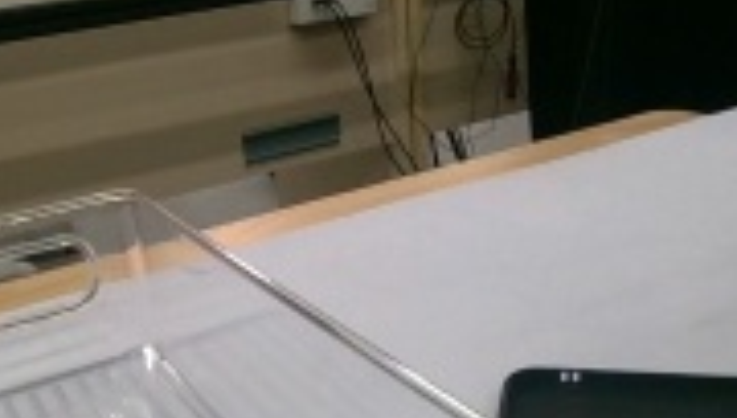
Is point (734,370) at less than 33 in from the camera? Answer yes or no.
Yes.

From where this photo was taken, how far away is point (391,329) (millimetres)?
390 mm.

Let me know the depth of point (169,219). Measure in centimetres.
31.3 cm.

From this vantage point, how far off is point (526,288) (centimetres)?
42.5 cm.

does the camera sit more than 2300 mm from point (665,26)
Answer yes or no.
No.

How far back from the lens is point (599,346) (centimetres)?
36.7 cm.

